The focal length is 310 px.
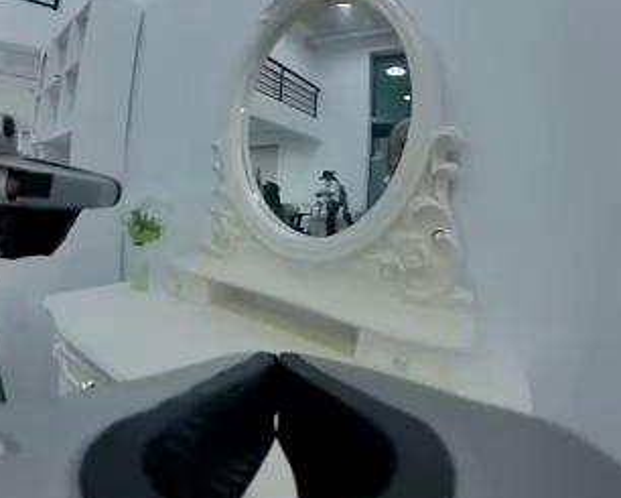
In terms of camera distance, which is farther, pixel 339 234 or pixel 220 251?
pixel 220 251

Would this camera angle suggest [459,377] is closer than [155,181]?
Yes

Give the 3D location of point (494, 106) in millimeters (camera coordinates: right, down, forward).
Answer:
(337, -244, 476)

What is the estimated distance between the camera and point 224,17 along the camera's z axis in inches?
31.13

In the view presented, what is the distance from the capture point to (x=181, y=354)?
508 millimetres

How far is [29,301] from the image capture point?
3.106 ft

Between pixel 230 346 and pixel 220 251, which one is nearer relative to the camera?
pixel 230 346

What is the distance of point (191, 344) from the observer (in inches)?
21.55

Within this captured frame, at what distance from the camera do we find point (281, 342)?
60.2 centimetres

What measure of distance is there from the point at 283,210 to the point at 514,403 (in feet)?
2.004

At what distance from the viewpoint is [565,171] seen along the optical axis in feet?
1.443

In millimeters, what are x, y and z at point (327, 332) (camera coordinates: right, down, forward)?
(37, 176, 650)

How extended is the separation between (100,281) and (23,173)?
4.247 ft

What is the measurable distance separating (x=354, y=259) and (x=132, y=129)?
1.143 metres

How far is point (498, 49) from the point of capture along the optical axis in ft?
1.478

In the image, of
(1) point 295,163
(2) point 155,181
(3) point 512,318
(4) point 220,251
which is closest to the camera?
(3) point 512,318

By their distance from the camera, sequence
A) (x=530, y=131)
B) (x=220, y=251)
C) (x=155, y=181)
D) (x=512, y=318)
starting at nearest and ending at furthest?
(x=530, y=131) → (x=512, y=318) → (x=220, y=251) → (x=155, y=181)

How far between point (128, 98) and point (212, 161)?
2.299 ft

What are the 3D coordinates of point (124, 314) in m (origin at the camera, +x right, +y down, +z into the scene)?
(-0.412, 0.157, 0.621)

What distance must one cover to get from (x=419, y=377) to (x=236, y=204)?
574 mm

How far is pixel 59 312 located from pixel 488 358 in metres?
0.896

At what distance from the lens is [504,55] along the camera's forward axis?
1.471ft

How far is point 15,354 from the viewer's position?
2.997 feet
